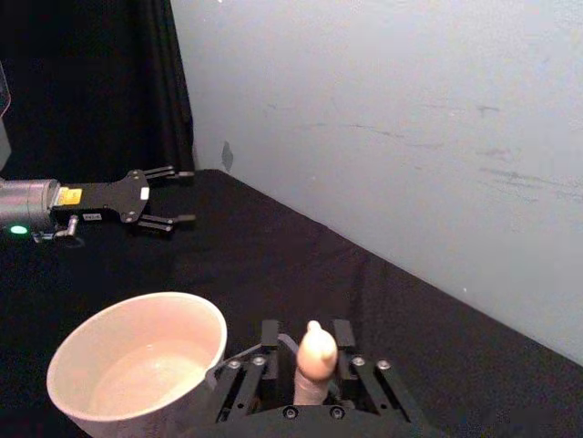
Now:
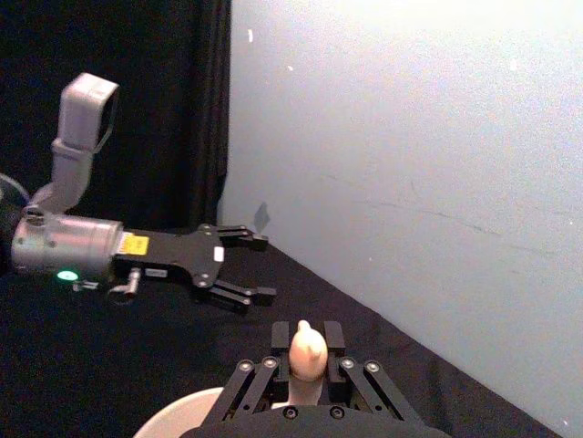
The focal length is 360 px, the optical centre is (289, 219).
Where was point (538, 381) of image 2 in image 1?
[443, 260]
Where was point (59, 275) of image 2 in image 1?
[12, 230]
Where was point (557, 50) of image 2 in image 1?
out of view
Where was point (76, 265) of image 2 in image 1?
[21, 220]
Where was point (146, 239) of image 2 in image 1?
[80, 190]
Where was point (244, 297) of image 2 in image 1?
[166, 226]
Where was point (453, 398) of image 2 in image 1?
[373, 285]
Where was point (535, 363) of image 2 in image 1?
[439, 246]
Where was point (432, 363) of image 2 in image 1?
[366, 262]
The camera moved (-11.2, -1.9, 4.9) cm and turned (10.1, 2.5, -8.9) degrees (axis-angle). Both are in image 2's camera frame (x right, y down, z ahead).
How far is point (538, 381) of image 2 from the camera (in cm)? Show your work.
Same point in image 1: (443, 260)
Lens distortion: small
With the camera's turn undone = (443, 260) rotated by (-10.1, -2.5, 8.9) degrees = (417, 348)
Shift in x = 417 - 538 = -121 px
Pixels from centre = 417 - 289 = 128 px
Depth = (focal length * move right - pixels from centre * move ahead) / shift = (360 * (-11.2) - 128 * 4.9) / (-121) = (-4032 - 627.2) / (-121) = -4659.2 / (-121) = 38.5 cm
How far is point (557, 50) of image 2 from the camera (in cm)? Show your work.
Same point in image 1: out of view, so can't triangulate
Estimated depth ~ 35.2 cm
